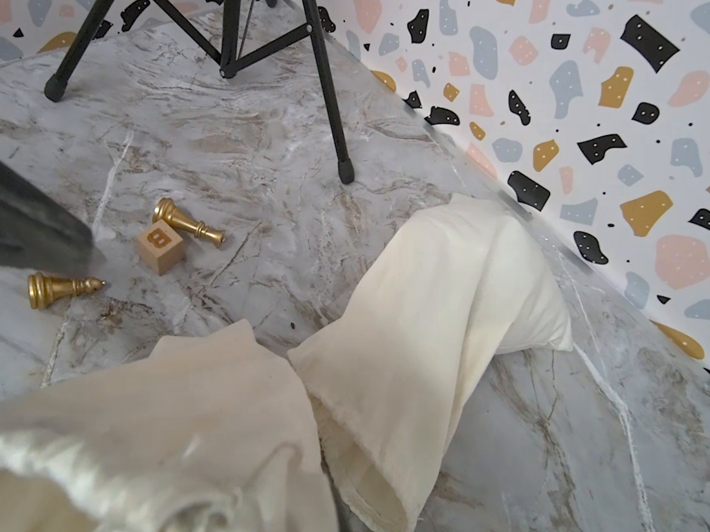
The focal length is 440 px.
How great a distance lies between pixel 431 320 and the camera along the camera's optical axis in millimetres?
356

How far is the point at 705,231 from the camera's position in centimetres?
49.5

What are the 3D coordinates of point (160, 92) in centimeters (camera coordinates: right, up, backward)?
(-23.8, 19.7, -50.2)

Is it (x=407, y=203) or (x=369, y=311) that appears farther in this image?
(x=407, y=203)

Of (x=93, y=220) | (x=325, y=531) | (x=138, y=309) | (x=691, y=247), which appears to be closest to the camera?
(x=325, y=531)

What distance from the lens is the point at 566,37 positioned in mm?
491

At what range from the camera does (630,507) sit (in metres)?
0.414

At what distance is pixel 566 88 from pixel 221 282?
0.426 metres

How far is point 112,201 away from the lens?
40.8 cm

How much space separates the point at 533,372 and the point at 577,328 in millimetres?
87

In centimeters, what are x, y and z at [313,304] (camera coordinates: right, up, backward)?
(-4.3, -3.4, -42.1)

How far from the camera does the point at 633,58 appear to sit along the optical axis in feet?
1.523

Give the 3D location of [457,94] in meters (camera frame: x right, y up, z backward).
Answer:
(0.132, 0.214, -0.597)

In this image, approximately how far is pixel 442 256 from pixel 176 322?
237 mm

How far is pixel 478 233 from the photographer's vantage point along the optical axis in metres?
0.398

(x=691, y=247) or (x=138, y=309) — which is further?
(x=691, y=247)

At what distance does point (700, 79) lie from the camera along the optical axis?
442 millimetres

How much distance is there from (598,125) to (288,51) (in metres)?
0.403

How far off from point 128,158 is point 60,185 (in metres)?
0.072

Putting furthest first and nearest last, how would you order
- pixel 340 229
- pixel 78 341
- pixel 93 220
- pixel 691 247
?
pixel 691 247 > pixel 340 229 > pixel 93 220 > pixel 78 341

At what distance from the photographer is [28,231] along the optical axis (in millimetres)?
89

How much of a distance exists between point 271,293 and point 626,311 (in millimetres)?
410
